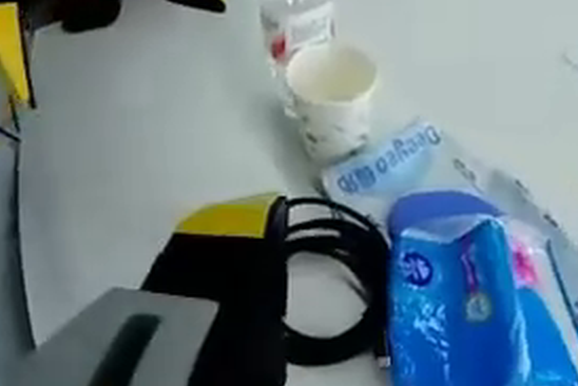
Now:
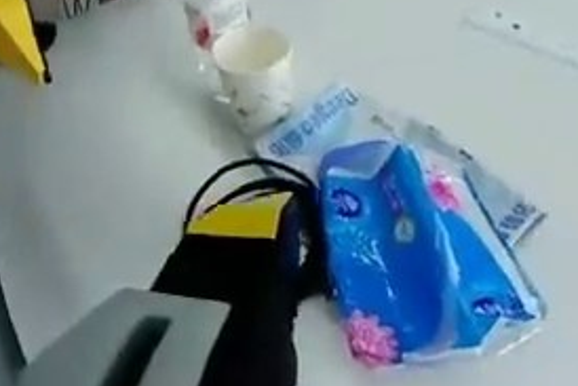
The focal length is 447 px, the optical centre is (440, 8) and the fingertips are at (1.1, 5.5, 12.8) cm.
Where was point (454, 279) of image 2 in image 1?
[524, 372]
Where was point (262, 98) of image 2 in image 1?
[336, 129]
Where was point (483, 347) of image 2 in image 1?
out of view
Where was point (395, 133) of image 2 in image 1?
[477, 185]
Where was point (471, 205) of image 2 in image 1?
[550, 282]
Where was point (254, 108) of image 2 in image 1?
[325, 136]
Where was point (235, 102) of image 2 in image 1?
[305, 125]
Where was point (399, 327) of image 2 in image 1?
out of view
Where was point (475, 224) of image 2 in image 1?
[551, 304]
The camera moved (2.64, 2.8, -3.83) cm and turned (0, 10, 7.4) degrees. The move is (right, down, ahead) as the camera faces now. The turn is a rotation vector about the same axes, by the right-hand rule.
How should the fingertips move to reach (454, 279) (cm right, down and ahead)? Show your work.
In image 1: (524, 372)
Lens distortion: too large to triangulate
Depth by eye ≈ 20.2 cm
Right of the camera ≈ 0.7 cm
Down from the camera ≈ 14.1 cm
Offset = (right, down, depth) − fingertips = (0.7, 14.1, 20.2) − (1.1, 5.5, 12.8) = (-0.4, 8.6, 7.4) cm
Would the fingertips close on that exact spot? no
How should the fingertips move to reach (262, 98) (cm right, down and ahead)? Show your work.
In image 1: (336, 129)
Lens distortion: significant, but it mostly cancels in the depth
Without the rotation = (336, 129) rotated by (0, -10, -7.4) degrees = (267, 154)
Disparity in y = 154 − 98 = 56 px
Pixels from centre = 154 − 8 = 146 px
Depth = (focal length × move down − pixels from centre × move ahead) ÷ disparity = (447 × 2.8 − 146 × (-3.83)) ÷ 56 = (1251.6 − (-559.18)) ÷ 56 = 1810.78 ÷ 56 = 32.3 cm
Right of the camera ≈ -13.8 cm
Down from the camera ≈ 6.9 cm
Offset = (right, down, depth) − fingertips = (-13.8, 6.9, 32.3) − (1.1, 5.5, 12.8) = (-14.9, 1.4, 19.5) cm
Would the fingertips close on that exact spot? no
